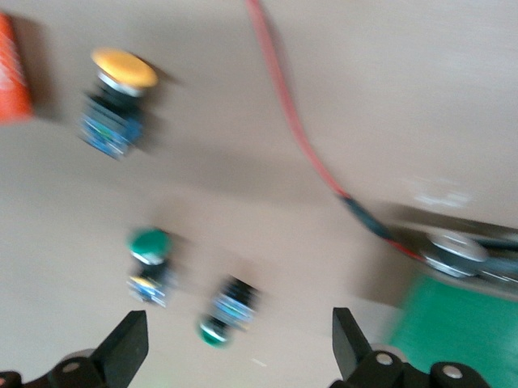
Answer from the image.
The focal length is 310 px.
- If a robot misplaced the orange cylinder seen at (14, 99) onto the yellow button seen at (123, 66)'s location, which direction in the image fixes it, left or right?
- left
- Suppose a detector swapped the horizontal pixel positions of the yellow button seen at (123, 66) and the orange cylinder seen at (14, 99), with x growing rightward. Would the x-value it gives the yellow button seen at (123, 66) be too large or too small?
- too small
